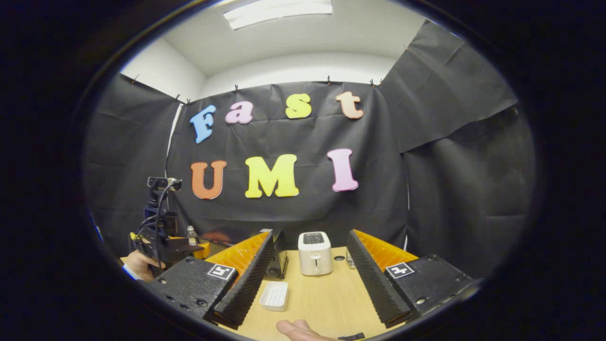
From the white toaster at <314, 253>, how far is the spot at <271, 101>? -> About 116.6cm.
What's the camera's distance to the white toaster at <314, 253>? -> About 48.5cm.
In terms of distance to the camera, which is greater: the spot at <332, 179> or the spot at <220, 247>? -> The spot at <332, 179>.
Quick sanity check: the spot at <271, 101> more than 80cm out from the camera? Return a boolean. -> True
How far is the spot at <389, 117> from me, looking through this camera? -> About 101.0cm.
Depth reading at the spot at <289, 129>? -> About 102.8cm.
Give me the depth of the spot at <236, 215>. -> About 92.4cm.
